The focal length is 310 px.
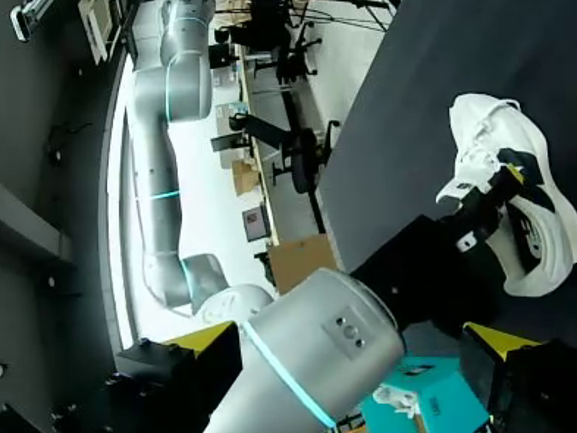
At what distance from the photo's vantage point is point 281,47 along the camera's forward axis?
3038 mm

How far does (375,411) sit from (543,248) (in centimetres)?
73.0

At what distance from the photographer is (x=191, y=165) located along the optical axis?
3.807m

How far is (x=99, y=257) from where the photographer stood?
2924 mm

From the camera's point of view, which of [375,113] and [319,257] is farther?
[319,257]

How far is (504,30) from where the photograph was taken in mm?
286

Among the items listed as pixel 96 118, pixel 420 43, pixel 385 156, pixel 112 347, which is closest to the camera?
pixel 420 43

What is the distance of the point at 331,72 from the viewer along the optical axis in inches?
110.67

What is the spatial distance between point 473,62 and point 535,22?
5.14 inches

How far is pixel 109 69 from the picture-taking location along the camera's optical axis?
12.214 ft

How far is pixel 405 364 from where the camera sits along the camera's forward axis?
64.5 cm

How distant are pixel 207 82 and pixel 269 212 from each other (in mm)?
2548

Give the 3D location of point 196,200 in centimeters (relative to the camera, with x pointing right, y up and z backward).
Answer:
(-112.9, 18.8, -364.7)

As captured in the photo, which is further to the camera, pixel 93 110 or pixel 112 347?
pixel 93 110

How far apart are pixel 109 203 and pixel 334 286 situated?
358.7 cm

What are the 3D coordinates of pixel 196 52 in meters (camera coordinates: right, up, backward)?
(-0.214, 0.345, -0.580)

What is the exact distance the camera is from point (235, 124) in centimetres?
270.5

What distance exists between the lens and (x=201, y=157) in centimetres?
385.3

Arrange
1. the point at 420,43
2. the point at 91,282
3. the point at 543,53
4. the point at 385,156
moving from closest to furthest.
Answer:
1. the point at 543,53
2. the point at 420,43
3. the point at 385,156
4. the point at 91,282

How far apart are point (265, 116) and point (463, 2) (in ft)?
13.318

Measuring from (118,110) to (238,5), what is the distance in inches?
80.41

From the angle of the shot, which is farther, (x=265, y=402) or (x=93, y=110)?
(x=93, y=110)

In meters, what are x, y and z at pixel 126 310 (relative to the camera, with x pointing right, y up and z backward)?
(-1.715, -0.948, -2.808)
